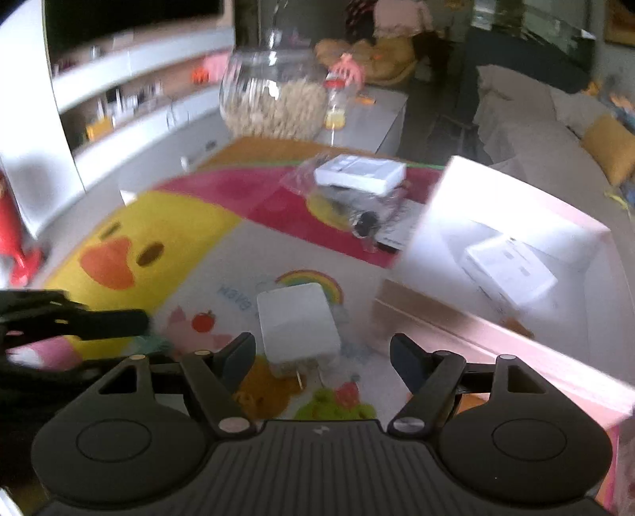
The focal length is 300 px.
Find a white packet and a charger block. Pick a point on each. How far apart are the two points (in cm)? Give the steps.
White packet: at (512, 273), depth ≈ 21.0 cm
Charger block: at (298, 322), depth ≈ 16.0 cm
Offset in the image plane ≈ 17.2 cm
Depth offset = 21.0 − 16.0 = 5.0 cm
Total distance = √(offset in the image plane² + depth offset²) = √(17.2² + 5.0²) = 17.9 cm
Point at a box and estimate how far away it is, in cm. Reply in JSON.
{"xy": [495, 254], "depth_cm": 22.6}
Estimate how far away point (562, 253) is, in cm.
24.3
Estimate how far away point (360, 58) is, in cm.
162.0
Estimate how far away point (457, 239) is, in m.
0.265
